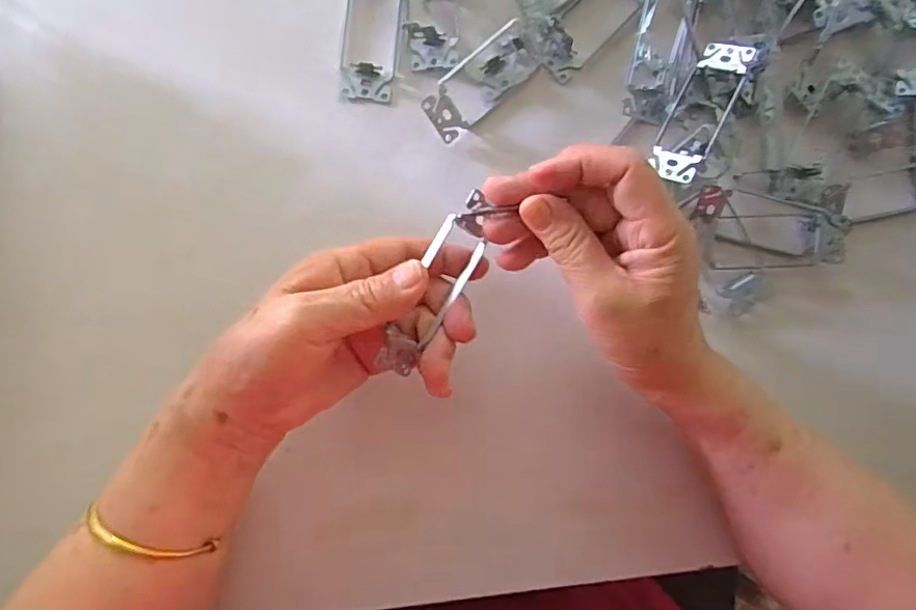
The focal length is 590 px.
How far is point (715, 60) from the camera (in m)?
0.391
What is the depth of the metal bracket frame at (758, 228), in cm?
40.2
